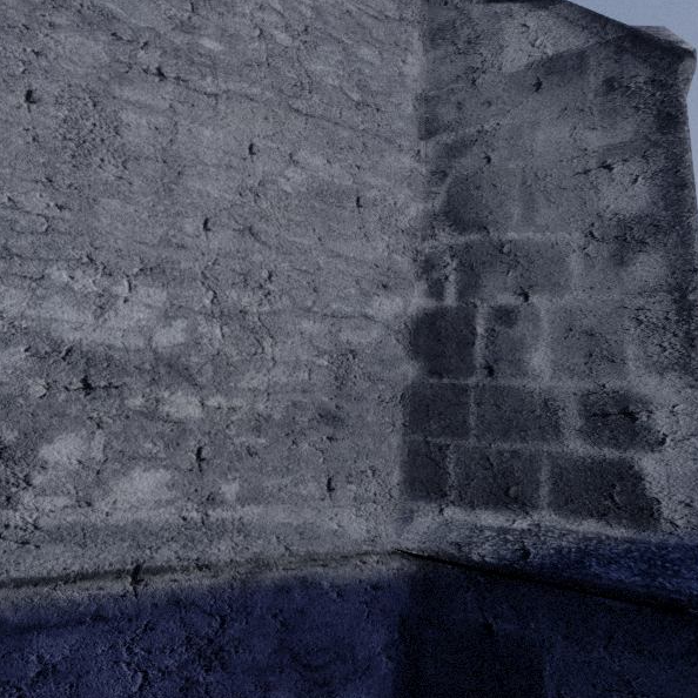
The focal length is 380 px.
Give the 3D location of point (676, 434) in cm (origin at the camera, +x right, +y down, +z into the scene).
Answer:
(147, 38, 166)

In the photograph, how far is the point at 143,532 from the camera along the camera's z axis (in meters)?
1.59

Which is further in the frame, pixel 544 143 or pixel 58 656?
pixel 544 143

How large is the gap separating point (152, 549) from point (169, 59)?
239 cm

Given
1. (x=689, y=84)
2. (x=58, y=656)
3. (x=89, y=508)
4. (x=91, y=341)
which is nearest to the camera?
(x=58, y=656)

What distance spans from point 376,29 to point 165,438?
2863 mm

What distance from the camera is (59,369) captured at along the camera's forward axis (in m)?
1.61

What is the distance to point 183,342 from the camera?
1801 mm

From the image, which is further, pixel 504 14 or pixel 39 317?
pixel 504 14

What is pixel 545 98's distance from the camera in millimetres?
2242

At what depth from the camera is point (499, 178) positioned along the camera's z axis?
226cm

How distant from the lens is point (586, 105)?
7.02 ft

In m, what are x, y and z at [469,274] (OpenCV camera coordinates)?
(0.71, -0.44, 2.20)

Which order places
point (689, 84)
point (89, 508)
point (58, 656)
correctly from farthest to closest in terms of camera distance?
1. point (689, 84)
2. point (89, 508)
3. point (58, 656)

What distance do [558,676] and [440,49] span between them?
3618 mm

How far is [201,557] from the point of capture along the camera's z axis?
158cm

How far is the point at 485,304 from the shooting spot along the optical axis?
2.12 metres

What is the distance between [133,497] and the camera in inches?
64.0

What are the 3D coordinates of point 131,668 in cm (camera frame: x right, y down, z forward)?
(-81, 119, 139)

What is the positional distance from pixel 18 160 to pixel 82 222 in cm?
36

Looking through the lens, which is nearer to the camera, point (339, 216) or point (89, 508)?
point (89, 508)

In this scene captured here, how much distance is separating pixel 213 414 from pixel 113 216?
40.8 inches

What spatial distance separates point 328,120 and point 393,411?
178cm
